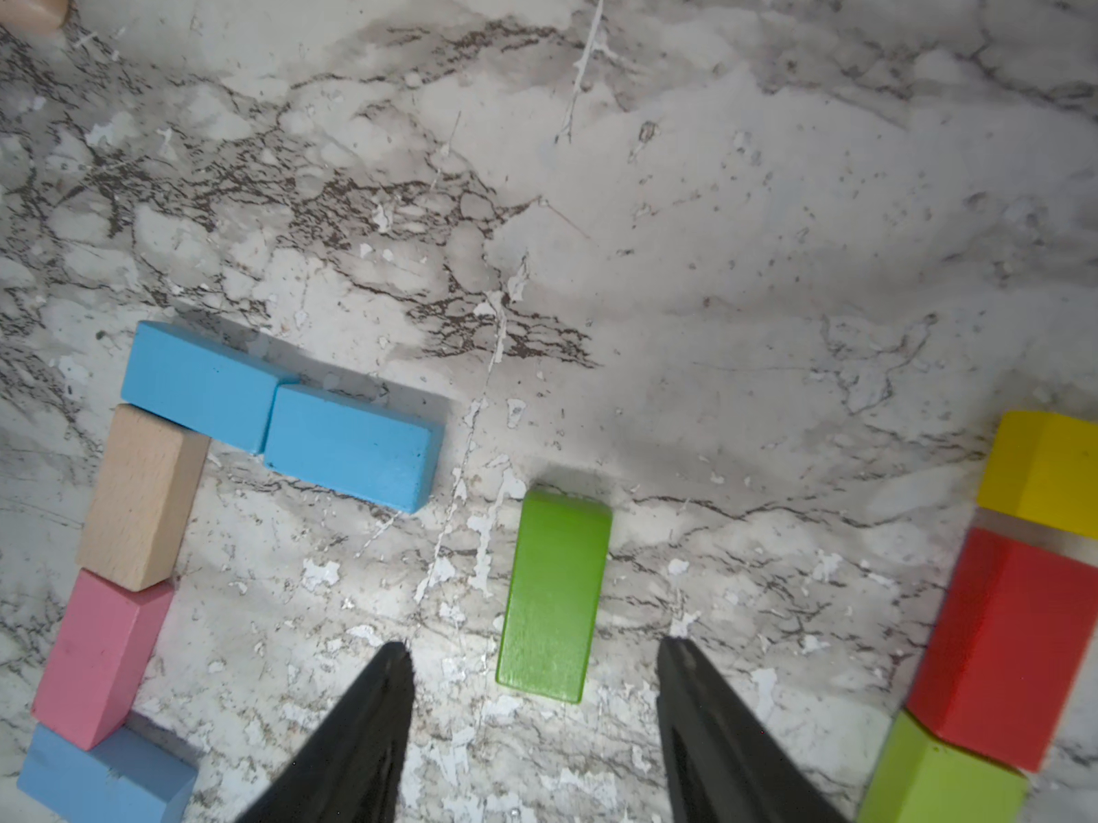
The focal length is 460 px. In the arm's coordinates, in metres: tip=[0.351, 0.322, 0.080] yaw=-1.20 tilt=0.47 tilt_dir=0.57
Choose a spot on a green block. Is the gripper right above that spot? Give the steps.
Green block: pixel (565, 527)
Where the gripper would land: (545, 574)
Offset right in the image ≈ 0.007 m
Offset up in the image ≈ 0.015 m
Image right, in the arm's axes = (cos(yaw), sin(yaw)) = (cos(-1.20), sin(-1.20)) = (0.362, -0.932)
Image up, in the arm's axes = (-sin(yaw), cos(yaw)) = (0.932, 0.362)
Move = offset right * image right + offset up * image up = 0.007 * (0.362, -0.932) + 0.015 * (0.932, 0.362) = (0.017, -0.001) m
Goal = tip + move = (0.351, 0.322) + (0.017, -0.001) = (0.368, 0.321) m
Distance to move = sqrt(0.017^2 + (-0.001)^2) = 0.017 m
Lined up (within 0.02 m)? 0.017 < 0.02, so yes
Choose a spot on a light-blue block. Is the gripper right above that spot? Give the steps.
Light-blue block: pixel (364, 450)
Where the gripper would land: (545, 574)
Offset right in the image ≈ -0.063 m
Offset up in the image ≈ 0.037 m
Image right, in the arm's axes = (cos(yaw), sin(yaw)) = (cos(-1.20), sin(-1.20)) = (0.362, -0.932)
Image up, in the arm's axes = (-sin(yaw), cos(yaw)) = (0.932, 0.362)
Move = offset right * image right + offset up * image up = -0.063 * (0.362, -0.932) + 0.037 * (0.932, 0.362) = (0.012, 0.072) m
Goal = tip + move = (0.351, 0.322) + (0.012, 0.072) = (0.363, 0.394) m
Distance to move = sqrt(0.012^2 + 0.072^2) = 0.073 m
Lined up (within 0.02 m)? 0.073 >= 0.02, so no
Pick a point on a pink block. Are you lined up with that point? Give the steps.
Pink block: pixel (112, 618)
Where the gripper would land: (545, 574)
Offset right in the image ≈ -0.163 m
Offset up in the image ≈ -0.024 m
Image right, in the arm's axes = (cos(yaw), sin(yaw)) = (cos(-1.20), sin(-1.20)) = (0.362, -0.932)
Image up, in the arm's axes = (-sin(yaw), cos(yaw)) = (0.932, 0.362)
Move = offset right * image right + offset up * image up = -0.163 * (0.362, -0.932) + (-0.024) * (0.932, 0.362) = (-0.081, 0.143) m
Goal = tip + move = (0.351, 0.322) + (-0.081, 0.143) = (0.270, 0.465) m
Distance to move = sqrt((-0.081)^2 + 0.143^2) = 0.164 m
Lined up (within 0.02 m)? 0.164 >= 0.02, so no
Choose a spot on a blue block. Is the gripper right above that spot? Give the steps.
Blue block: pixel (208, 387)
Where the gripper would land: (545, 574)
Offset right in the image ≈ -0.122 m
Offset up in the image ≈ 0.057 m
Image right, in the arm's axes = (cos(yaw), sin(yaw)) = (cos(-1.20), sin(-1.20)) = (0.362, -0.932)
Image up, in the arm's axes = (-sin(yaw), cos(yaw)) = (0.932, 0.362)
Move = offset right * image right + offset up * image up = -0.122 * (0.362, -0.932) + 0.057 * (0.932, 0.362) = (0.009, 0.134) m
Goal = tip + move = (0.351, 0.322) + (0.009, 0.134) = (0.360, 0.456) m
Distance to move = sqrt(0.009^2 + 0.134^2) = 0.134 m
Lined up (within 0.02 m)? 0.134 >= 0.02, so no
